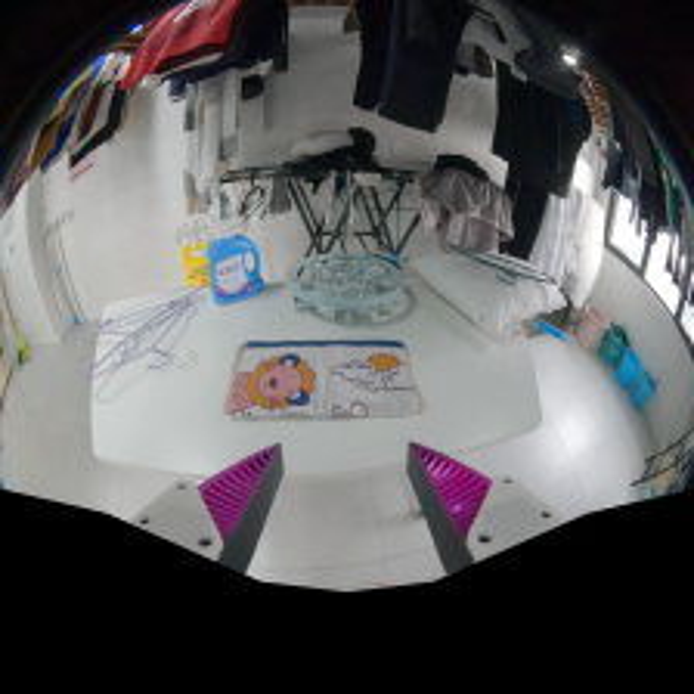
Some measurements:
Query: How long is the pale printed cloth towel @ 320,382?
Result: Roughly 0.346 meters.
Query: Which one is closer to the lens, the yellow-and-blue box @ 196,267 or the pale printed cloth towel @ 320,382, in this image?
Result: The pale printed cloth towel is the nearer one.
